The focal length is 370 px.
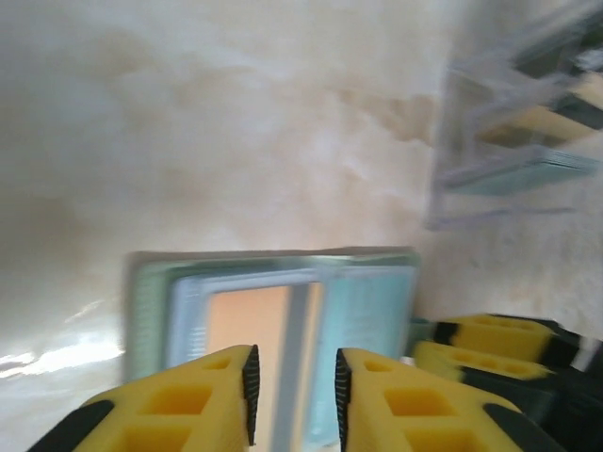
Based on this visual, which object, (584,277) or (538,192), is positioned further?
(584,277)

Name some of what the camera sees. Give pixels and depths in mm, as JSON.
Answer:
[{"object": "box", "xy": [518, 132], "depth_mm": 203}, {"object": "teal-green card", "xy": [372, 312], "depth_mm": 195}, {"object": "tan-gold card", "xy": [250, 315], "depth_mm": 155}]

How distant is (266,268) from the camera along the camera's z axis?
0.156m

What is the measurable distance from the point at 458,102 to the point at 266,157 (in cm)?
14.0

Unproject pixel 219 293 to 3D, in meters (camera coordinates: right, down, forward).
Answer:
(-0.030, 0.025, 0.146)

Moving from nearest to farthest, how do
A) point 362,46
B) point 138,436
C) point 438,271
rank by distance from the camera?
point 138,436 < point 362,46 < point 438,271

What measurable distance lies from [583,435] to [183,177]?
0.189 meters

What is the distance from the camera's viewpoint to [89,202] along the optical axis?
0.114m

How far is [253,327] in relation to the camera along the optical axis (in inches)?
6.17

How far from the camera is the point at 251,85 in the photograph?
14.0 cm

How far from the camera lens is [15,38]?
97mm

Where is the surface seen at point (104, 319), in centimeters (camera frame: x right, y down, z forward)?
(-6.3, 3.0, 12.2)

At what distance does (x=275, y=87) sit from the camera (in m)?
0.146

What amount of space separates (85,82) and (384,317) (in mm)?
171

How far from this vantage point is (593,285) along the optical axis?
477 mm

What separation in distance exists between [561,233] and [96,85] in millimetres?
423

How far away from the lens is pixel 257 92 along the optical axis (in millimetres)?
142

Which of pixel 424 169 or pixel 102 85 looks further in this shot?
pixel 424 169
